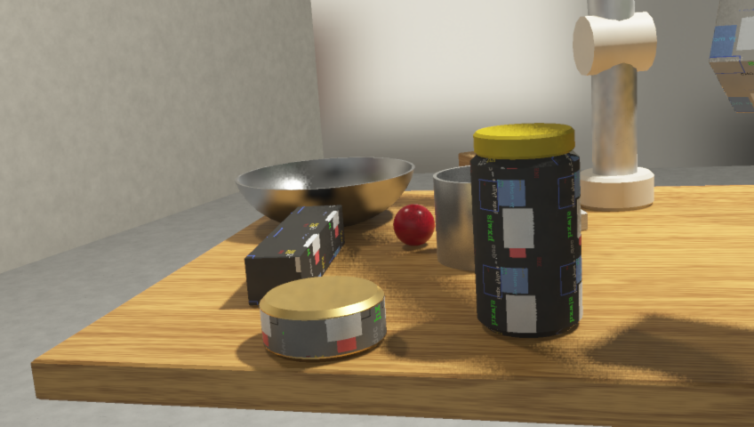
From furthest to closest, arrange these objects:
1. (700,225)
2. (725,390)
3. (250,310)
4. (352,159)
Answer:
(352,159), (700,225), (250,310), (725,390)

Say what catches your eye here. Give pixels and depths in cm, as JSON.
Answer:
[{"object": "box", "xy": [295, 250], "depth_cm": 70.4}, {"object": "bowl", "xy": [327, 175], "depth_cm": 106.1}]

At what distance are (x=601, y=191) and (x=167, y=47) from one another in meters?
4.06

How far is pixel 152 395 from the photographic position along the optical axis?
59.6 cm

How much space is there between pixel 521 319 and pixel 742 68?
0.680 ft

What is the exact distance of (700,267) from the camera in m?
0.72

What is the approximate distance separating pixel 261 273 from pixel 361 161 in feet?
1.26

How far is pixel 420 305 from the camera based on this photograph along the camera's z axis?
0.67m

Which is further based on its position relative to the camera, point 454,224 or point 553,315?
point 454,224

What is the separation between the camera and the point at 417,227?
2.709 ft

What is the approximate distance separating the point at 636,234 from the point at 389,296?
27.4cm

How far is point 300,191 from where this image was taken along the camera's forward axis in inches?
34.64

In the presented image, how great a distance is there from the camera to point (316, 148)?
606.2 cm

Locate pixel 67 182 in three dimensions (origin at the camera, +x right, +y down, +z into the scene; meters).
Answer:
(-1.425, -0.141, 4.089)

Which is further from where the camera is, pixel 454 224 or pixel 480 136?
pixel 454 224

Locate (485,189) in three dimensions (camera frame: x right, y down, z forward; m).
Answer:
(0.071, -0.015, 0.578)

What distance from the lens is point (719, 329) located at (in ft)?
1.91

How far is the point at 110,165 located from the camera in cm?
433.2
